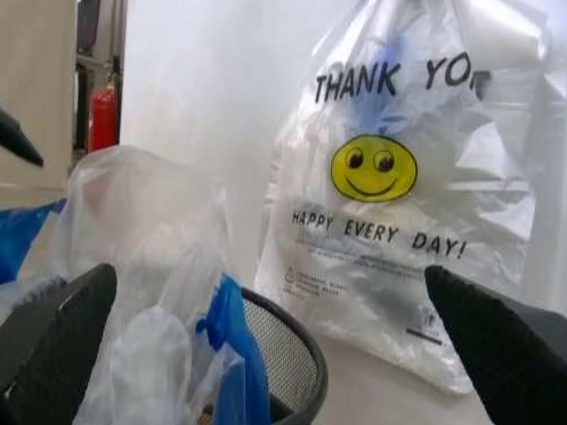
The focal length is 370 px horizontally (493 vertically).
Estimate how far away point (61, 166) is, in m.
2.336
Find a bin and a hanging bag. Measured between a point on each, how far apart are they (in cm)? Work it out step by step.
Bin: at (293, 360), depth ≈ 34.3 cm
Hanging bag: at (405, 185), depth ≈ 41.5 cm
Gap across the image ≈ 19.2 cm
Depth gap = 41.5 - 34.3 = 7.2 cm
Total distance = √(gap across the image² + depth gap²) = √(19.2² + 7.2²) = 20.5 cm
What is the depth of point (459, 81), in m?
0.378
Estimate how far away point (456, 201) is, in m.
0.381
